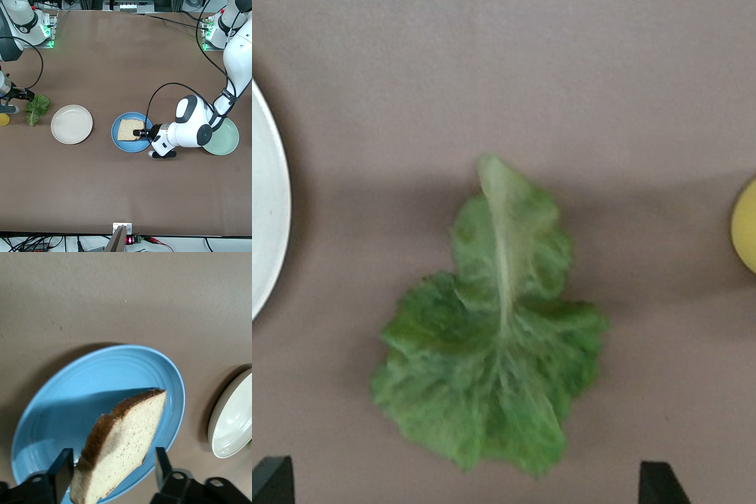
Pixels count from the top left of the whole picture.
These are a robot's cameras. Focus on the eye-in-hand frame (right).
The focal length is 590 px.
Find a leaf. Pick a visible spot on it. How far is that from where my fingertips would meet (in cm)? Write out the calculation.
Where the fingertips would meet: at (471, 474), depth: about 16.4 cm
Leaf: at (495, 349), depth: about 30.0 cm
Ahead = object depth - fingertip depth = 30.0 - 16.4 = 13.6 cm
Right of the fingertips: about 0.3 cm
Down from the fingertips: about -1.4 cm
Straight-line distance = sqrt(ahead^2 + right^2 + down^2) = sqrt(13.6^2 + 0.3^2 + (-1.4)^2) = 13.7 cm
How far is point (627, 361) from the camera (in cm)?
32.9
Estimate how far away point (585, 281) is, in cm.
31.5
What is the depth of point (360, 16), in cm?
27.2
